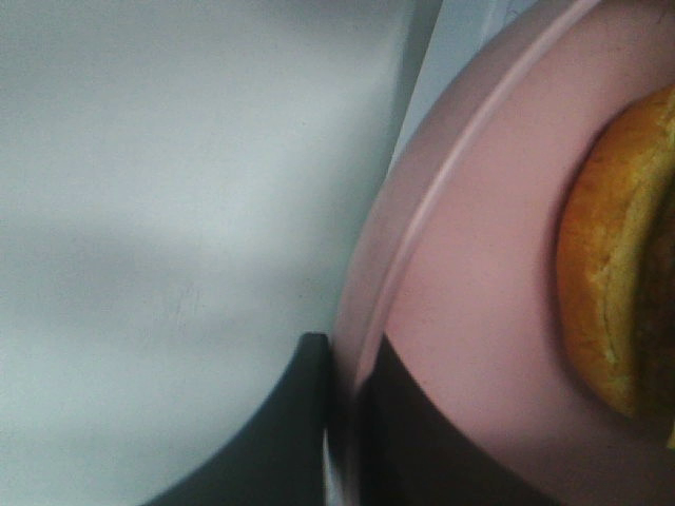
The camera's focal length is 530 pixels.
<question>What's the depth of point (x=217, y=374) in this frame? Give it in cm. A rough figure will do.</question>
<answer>Approximately 20 cm.</answer>
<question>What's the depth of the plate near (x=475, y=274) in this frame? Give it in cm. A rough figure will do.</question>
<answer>Approximately 14 cm.</answer>
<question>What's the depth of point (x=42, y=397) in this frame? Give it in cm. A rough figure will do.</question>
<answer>Approximately 17 cm.</answer>
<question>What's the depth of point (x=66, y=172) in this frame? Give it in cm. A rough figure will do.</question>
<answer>Approximately 16 cm.</answer>
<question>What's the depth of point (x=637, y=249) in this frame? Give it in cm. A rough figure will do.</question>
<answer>Approximately 14 cm.</answer>
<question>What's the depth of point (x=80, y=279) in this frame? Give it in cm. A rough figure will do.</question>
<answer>Approximately 17 cm.</answer>
